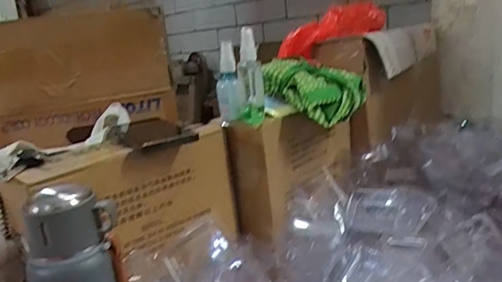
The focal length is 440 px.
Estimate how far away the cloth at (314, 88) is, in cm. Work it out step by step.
Edges: (261, 70), (366, 97)
Physical span ≈ 17.9 cm
Span in pixels = √((366 − 261)² + (97 − 70)²) = 108 px
Distance from the camera = focal length × physical span ÷ span in pixels = 440 × 17.9 ÷ 108 = 72.9 cm
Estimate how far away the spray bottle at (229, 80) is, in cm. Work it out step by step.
Edges: (223, 40), (234, 120)
Physical span ≈ 12.4 cm
Span in pixels = √((234 − 223)² + (120 − 40)²) = 81 px
Distance from the camera = focal length × physical span ÷ span in pixels = 440 × 12.4 ÷ 81 = 67.4 cm
